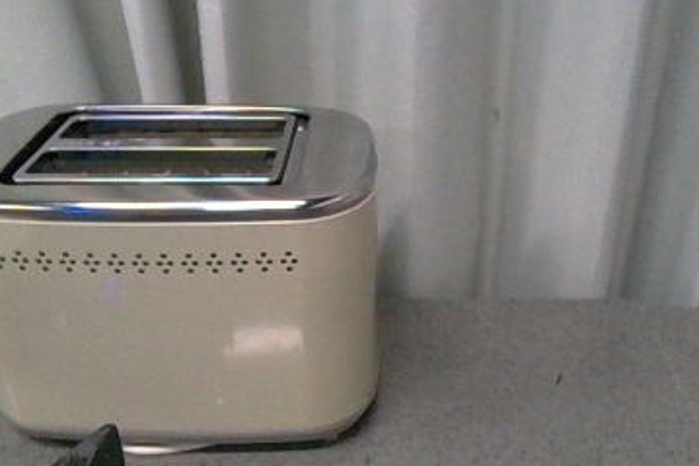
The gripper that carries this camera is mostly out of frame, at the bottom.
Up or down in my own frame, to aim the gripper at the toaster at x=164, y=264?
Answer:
Down.
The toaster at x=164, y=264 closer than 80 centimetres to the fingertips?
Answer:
Yes.
